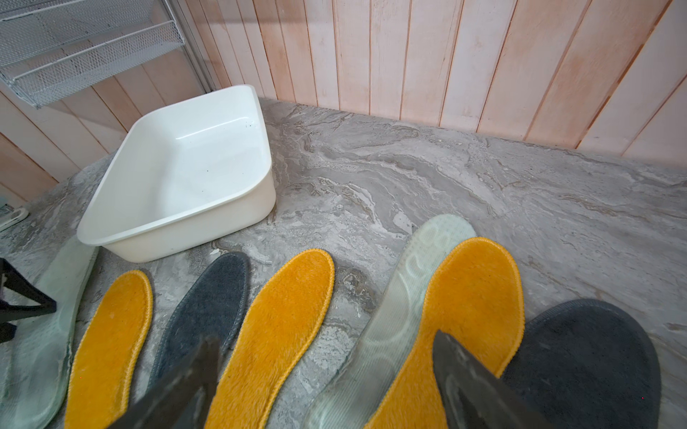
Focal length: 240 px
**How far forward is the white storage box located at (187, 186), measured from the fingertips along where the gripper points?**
About 0.334 metres

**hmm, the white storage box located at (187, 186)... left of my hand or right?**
Left

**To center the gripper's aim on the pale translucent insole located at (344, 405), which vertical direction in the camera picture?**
Down

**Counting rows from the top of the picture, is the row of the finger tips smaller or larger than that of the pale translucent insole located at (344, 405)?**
Smaller

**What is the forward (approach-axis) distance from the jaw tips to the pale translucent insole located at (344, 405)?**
About 0.049 metres

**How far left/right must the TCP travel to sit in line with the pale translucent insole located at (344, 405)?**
0.012 metres to the right

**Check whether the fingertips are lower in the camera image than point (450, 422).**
No

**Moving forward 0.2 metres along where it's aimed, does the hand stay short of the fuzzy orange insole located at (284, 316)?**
No

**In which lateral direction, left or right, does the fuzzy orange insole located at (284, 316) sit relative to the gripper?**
Left

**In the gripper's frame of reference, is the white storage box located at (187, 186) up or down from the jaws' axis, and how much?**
0.065 metres down

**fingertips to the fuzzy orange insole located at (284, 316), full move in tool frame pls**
0.048 metres to the left; 0.114 metres down; 0.114 metres forward

